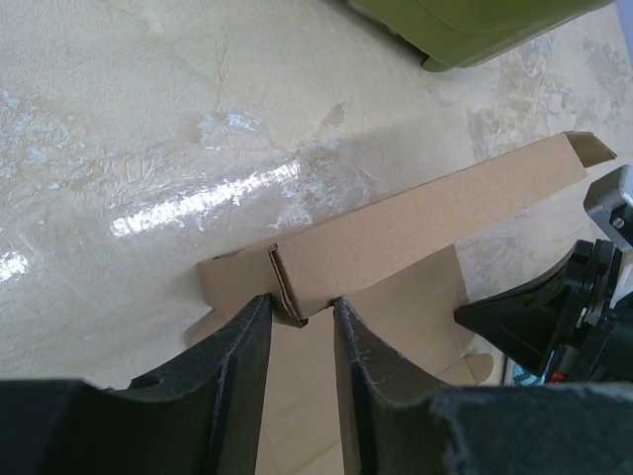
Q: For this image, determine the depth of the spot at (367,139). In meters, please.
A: About 0.321 meters.
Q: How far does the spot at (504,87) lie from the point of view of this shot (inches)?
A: Roughly 16.3 inches.
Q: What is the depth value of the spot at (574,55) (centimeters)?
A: I'd say 48.9 centimeters.
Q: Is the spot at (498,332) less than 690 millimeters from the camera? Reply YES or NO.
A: YES
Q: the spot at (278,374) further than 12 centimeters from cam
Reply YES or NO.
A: YES
